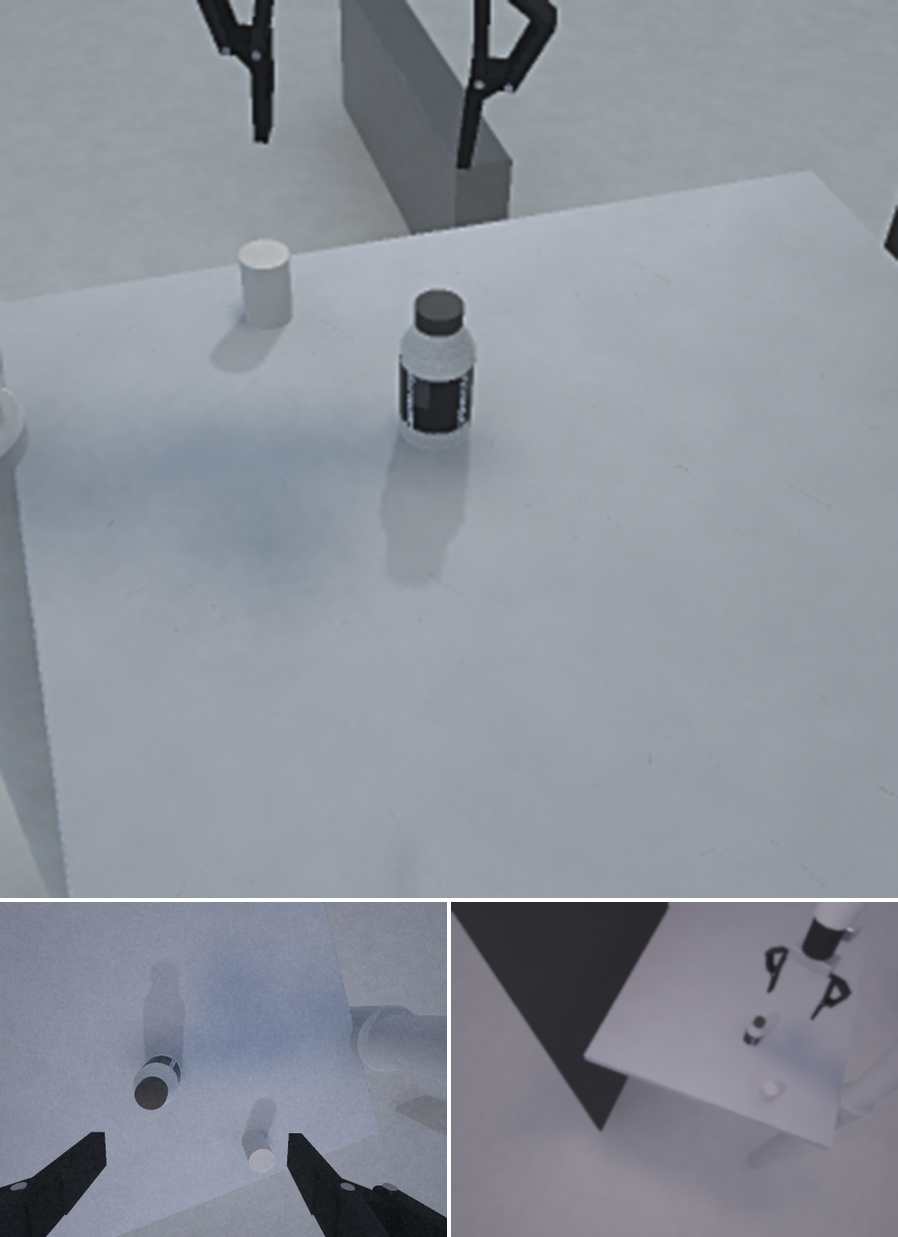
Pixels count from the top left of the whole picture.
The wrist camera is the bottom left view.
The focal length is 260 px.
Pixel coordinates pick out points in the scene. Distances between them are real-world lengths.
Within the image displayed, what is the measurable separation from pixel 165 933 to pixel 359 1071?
317 millimetres

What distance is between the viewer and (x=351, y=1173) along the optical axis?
1525 mm

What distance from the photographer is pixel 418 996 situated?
1330 mm

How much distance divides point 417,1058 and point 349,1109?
0.463ft

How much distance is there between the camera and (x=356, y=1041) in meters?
0.35

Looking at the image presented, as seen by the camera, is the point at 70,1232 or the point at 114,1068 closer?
the point at 114,1068

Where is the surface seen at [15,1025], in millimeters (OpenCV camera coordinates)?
(-251, -53, 312)

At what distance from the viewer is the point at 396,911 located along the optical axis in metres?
1.23

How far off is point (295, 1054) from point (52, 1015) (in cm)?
31.2

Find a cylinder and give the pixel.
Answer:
(257, 1151)

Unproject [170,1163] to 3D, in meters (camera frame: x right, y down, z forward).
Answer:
(-0.076, 0.135, 0.373)

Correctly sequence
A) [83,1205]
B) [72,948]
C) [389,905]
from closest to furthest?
[72,948], [83,1205], [389,905]

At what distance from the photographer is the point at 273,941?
321mm

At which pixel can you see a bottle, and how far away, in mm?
(157, 1082), 243 mm

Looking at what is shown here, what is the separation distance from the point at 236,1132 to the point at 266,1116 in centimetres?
5.0

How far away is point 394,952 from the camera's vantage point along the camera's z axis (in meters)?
1.27

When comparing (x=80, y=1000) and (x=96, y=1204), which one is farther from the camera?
(x=96, y=1204)

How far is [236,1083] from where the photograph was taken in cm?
35.7

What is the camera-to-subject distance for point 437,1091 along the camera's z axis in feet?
4.81
